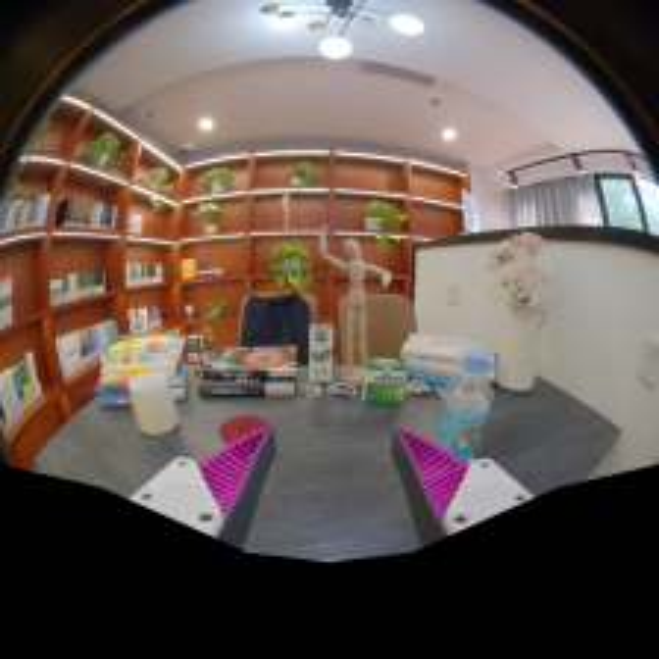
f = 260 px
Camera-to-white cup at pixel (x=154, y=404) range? 1.1 feet.
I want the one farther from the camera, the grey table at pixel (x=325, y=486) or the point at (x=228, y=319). The point at (x=228, y=319).
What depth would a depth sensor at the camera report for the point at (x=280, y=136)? 6.5 feet.
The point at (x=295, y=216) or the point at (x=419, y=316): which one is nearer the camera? The point at (x=419, y=316).
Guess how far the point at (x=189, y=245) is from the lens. 7.7 feet.
